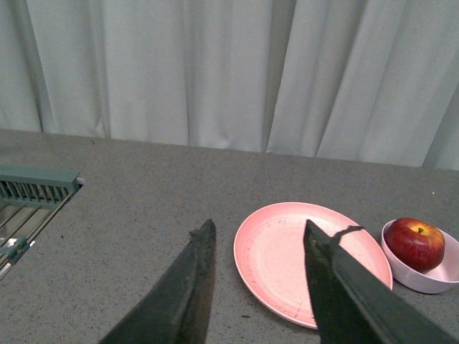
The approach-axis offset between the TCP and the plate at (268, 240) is twenty-seven centimetres.
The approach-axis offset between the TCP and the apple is twenty-two centimetres.
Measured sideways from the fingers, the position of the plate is six centimetres right.
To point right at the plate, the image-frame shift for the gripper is down.
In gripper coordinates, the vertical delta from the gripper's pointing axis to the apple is twenty-two centimetres down.
